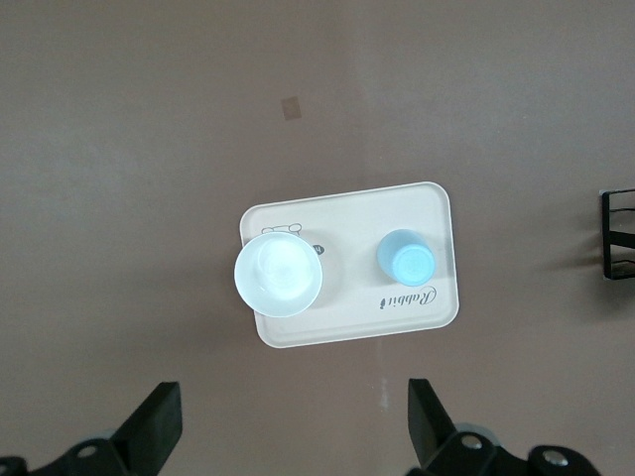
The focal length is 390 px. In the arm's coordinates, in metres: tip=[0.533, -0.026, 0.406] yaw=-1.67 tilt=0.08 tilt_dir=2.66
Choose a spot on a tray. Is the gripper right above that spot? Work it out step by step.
Tray: at (347, 212)
Spot straight below the gripper: (322, 239)
Gap right in the picture ≈ 0.037 m
Gap up in the picture ≈ 0.039 m
Picture right, in the arm's axes = (cos(yaw), sin(yaw)) = (cos(-1.67), sin(-1.67)) = (-0.099, -0.995)
Picture up, in the arm's axes = (-sin(yaw), cos(yaw)) = (0.995, -0.099)
Move = gap right · picture right + gap up · picture up = 0.037 · (-0.099, -0.995) + 0.039 · (0.995, -0.099) = (0.035, -0.041) m
Target = tip + move = (0.533, -0.026) + (0.035, -0.041) = (0.568, -0.067) m
Distance to move = √(0.035² + (-0.041)²) = 0.054 m
Lined up (within 0.02 m)? 0.054 ≥ 0.02, so no
